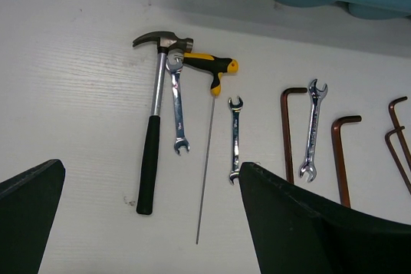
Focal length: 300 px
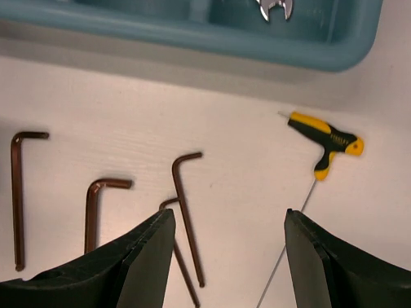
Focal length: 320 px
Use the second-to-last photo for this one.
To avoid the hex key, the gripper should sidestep left.
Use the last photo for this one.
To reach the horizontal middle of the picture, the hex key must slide right.
